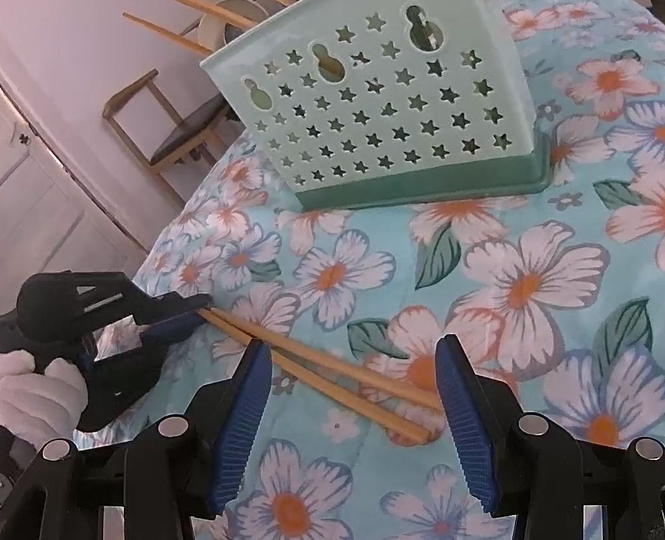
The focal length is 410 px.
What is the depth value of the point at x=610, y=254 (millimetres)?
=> 142 millimetres.
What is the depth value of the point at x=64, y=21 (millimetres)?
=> 1172 millimetres.
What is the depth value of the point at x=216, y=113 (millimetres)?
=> 1326 millimetres.
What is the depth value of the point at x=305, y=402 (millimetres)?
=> 185 millimetres.
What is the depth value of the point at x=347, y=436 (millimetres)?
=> 162 millimetres.
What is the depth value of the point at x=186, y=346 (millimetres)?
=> 268 millimetres.
